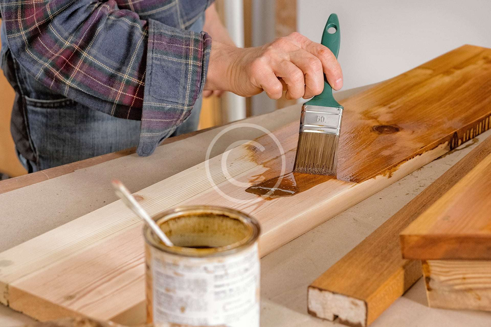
**Question:** What size is the rusty can rim @ (202, 251) along its longest edge in mm? Roughly is fine. Tell me briefly.
**Answer:** Approximately 100 mm.

